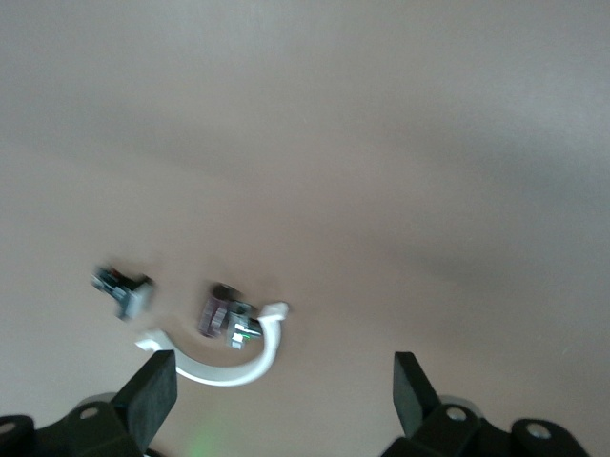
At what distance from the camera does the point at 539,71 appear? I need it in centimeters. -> 30.9 centimeters.
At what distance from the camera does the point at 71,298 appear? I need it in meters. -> 0.474 meters.
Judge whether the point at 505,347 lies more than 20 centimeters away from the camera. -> Yep.
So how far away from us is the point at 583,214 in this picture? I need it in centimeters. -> 35.3 centimeters.
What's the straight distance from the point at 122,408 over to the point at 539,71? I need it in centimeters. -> 37.2 centimeters.
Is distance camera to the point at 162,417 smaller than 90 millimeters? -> Nope.
